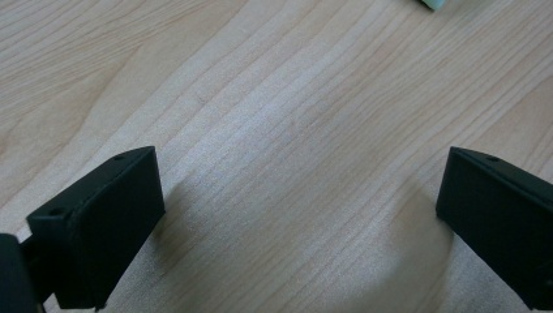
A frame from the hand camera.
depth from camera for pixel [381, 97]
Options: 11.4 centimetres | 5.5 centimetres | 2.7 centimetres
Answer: 11.4 centimetres
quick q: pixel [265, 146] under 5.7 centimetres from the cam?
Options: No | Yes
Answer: No
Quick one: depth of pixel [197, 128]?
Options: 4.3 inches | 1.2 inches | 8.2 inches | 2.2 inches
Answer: 4.3 inches
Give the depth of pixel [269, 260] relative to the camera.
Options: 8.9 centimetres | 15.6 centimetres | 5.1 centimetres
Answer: 8.9 centimetres
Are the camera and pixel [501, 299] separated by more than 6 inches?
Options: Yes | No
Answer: No
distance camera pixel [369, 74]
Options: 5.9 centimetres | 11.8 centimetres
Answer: 11.8 centimetres
